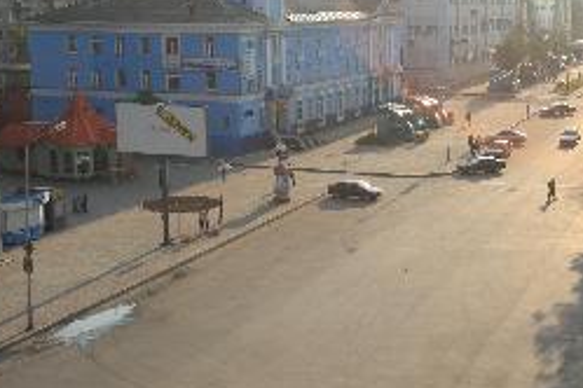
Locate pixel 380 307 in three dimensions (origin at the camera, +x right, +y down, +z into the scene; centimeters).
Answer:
(236, 301, 3080)

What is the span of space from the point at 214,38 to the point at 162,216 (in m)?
18.9

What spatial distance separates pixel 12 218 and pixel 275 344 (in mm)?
14193

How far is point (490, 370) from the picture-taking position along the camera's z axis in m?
25.4

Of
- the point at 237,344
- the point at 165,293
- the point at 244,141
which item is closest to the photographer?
the point at 237,344

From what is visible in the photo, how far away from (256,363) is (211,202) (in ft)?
46.2

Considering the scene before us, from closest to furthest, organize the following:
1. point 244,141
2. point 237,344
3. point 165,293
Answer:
point 237,344, point 165,293, point 244,141

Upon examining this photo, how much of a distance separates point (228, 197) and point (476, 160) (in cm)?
1222

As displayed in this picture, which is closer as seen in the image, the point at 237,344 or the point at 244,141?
the point at 237,344

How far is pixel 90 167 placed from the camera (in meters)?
51.7

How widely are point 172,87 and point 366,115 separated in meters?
17.6

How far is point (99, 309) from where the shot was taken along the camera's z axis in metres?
31.5

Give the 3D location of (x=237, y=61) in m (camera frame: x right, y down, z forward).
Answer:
(-2.58, -6.48, 57.78)

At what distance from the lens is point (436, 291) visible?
32.3 m

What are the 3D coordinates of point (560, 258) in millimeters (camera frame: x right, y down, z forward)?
(8486, 2042, 36051)

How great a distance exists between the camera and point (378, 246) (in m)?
38.2

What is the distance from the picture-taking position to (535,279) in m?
33.4

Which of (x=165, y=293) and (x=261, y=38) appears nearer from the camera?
(x=165, y=293)

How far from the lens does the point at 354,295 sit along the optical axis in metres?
32.1

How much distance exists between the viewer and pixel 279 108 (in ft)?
202

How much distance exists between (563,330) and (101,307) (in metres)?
12.2

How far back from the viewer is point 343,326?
29222mm

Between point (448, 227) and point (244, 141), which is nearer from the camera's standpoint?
point (448, 227)
